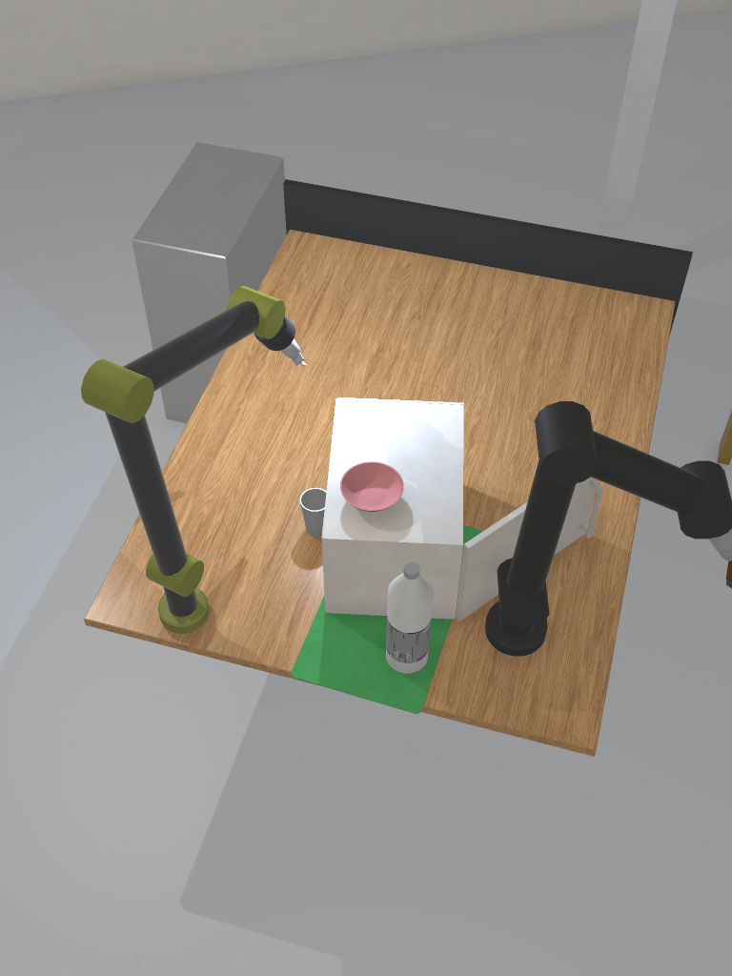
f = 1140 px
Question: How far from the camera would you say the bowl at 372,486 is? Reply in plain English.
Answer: Approximately 2.33 m.

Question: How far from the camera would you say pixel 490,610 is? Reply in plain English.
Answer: Approximately 2.42 m.

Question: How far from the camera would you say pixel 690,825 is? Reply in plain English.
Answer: Approximately 2.82 m.

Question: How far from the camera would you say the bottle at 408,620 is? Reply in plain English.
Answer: Approximately 2.21 m.

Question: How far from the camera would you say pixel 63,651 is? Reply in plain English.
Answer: Approximately 3.13 m.

